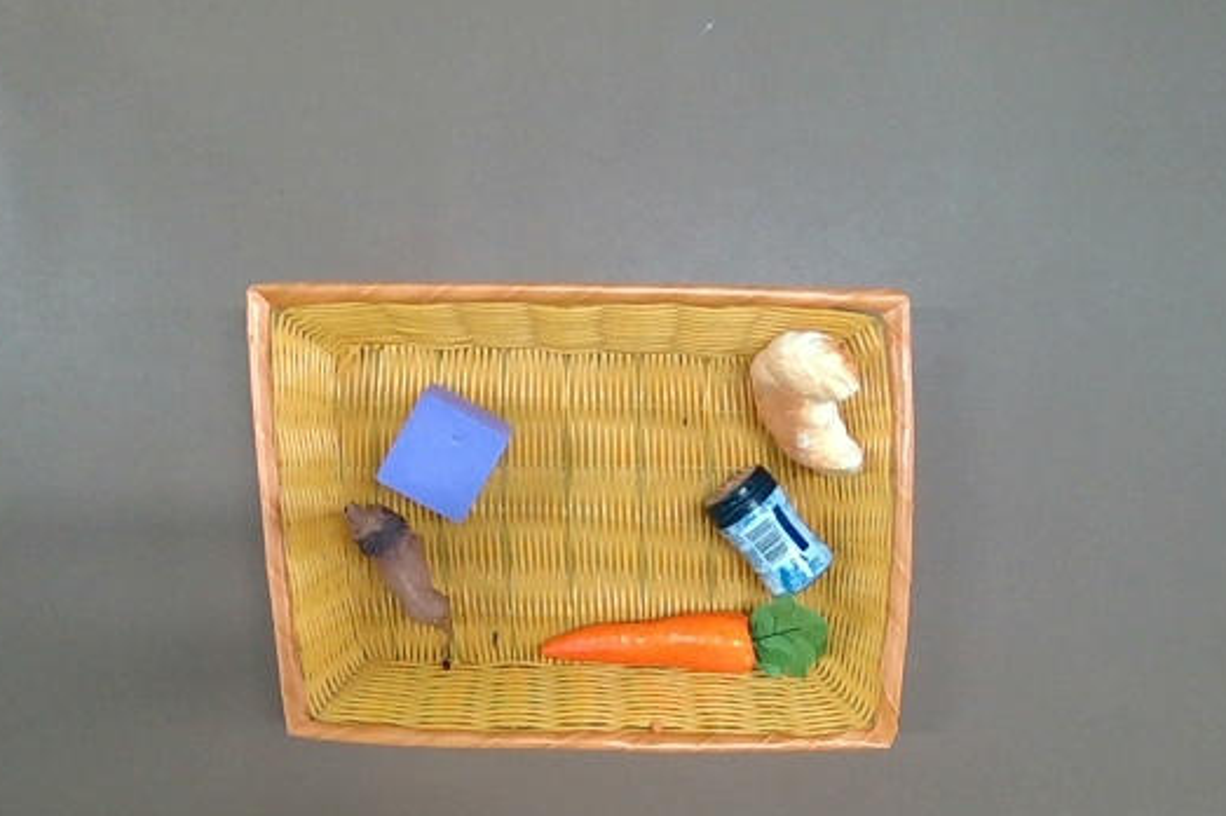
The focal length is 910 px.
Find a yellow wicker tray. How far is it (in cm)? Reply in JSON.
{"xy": [617, 383], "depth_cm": 60.0}
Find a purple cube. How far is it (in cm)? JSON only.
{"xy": [446, 453], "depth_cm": 54.7}
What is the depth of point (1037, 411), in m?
0.60
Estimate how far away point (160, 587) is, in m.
0.63
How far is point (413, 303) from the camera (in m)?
0.53
